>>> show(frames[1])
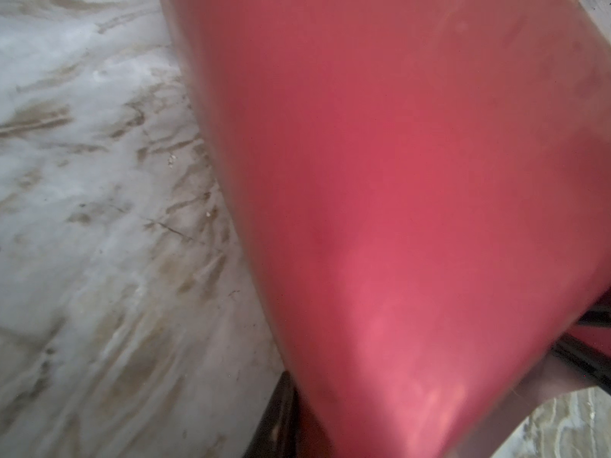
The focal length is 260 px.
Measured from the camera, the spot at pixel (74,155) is 0.108 metres away.
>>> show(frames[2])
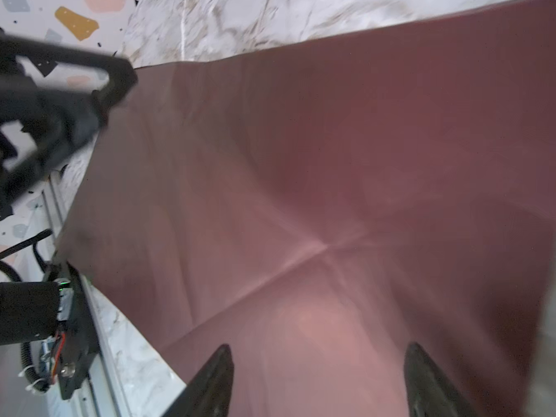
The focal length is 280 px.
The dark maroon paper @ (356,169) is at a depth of 0.164 metres.
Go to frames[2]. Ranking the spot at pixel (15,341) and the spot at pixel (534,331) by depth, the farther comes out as the spot at pixel (15,341).
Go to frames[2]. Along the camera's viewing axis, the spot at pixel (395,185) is 0.146 metres out.
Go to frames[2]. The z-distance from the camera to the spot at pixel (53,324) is 0.371 metres.
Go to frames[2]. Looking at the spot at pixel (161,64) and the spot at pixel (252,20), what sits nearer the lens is the spot at pixel (252,20).
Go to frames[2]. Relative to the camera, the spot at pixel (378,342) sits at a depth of 0.138 metres.
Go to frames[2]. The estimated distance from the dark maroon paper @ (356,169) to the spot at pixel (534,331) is 0.109 metres.
